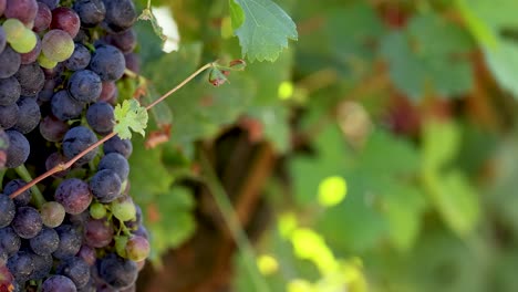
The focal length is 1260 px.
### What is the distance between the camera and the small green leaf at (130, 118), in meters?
Approx. 0.538 m.

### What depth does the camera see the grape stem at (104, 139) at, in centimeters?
Approx. 53.5 cm.

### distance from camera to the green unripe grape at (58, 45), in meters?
Approx. 0.521 m.

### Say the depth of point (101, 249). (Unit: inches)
Approx. 22.6 in.

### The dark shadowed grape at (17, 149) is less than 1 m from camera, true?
Yes.

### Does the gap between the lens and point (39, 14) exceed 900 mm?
No.

